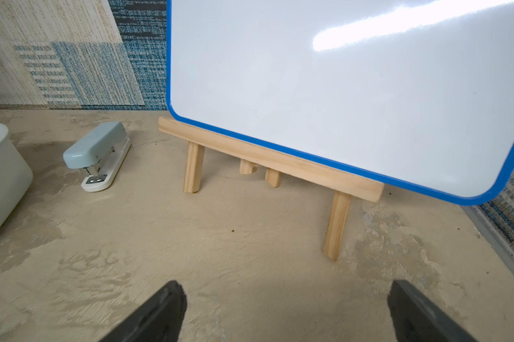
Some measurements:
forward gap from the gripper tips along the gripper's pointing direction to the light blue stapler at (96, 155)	172 millimeters
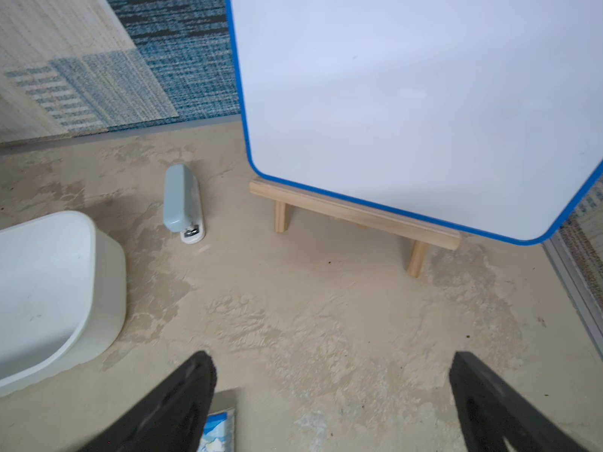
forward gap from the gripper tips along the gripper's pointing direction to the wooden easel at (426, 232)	155 millimeters
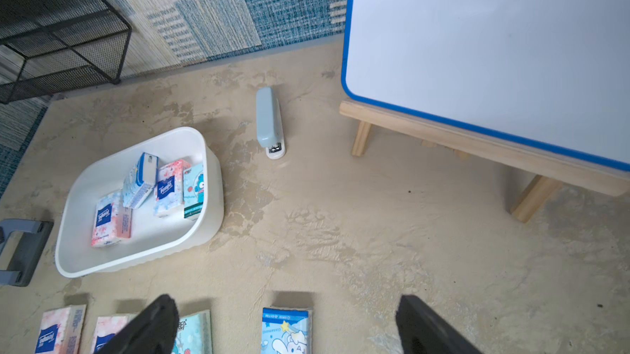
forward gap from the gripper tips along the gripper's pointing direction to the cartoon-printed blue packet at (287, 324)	97 millimeters
